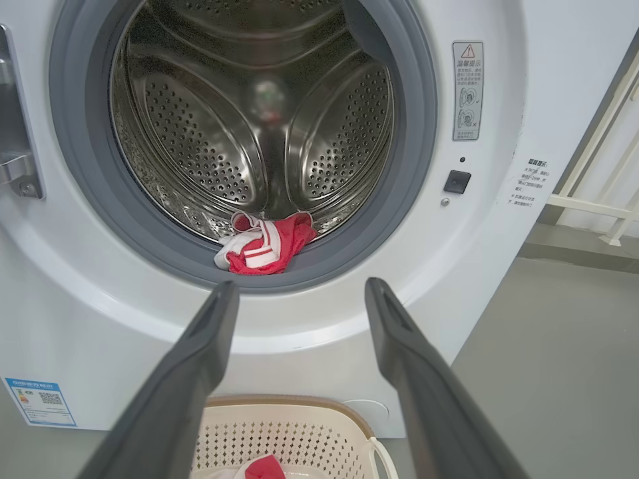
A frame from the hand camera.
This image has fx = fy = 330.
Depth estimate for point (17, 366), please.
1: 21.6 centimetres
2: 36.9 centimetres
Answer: 2
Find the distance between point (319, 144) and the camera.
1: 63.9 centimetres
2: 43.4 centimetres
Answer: 1
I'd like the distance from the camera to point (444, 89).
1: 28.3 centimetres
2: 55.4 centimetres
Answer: 1
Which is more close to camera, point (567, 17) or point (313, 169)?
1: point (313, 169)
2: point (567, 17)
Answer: 2
